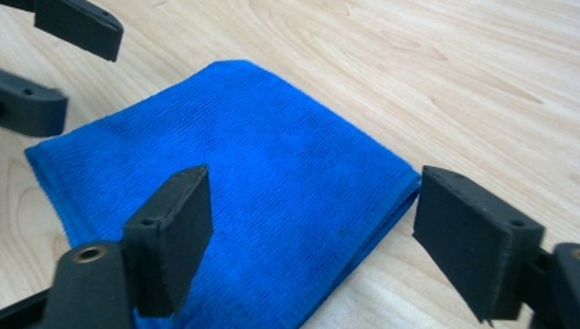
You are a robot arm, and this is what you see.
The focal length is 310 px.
In terms of depth, which comes first from the camera: the spot at (250, 322) or the spot at (537, 170)?
A) the spot at (537, 170) B) the spot at (250, 322)
-> B
Which of the spot at (155, 282) or the spot at (437, 269) is the shorter distance from the camera?
A) the spot at (155, 282) B) the spot at (437, 269)
-> A
Based on this photo, what's the distance between the spot at (340, 17) and the spot at (537, 170)?
A) 20.0 cm B) 35.4 cm
-> A
